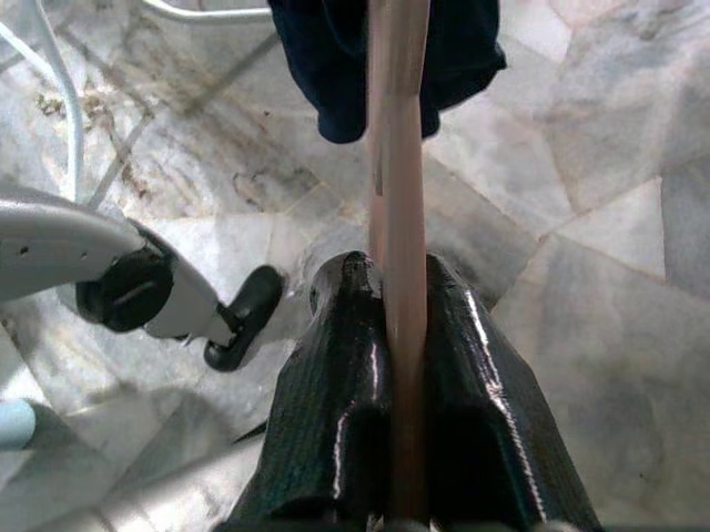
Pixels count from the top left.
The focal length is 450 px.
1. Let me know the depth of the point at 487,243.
74cm or so.
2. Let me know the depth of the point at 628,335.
68cm or so.
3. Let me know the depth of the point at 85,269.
35cm or so.
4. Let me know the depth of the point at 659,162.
73cm or so.
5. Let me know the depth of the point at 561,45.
81cm or so.
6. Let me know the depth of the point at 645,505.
63cm or so.
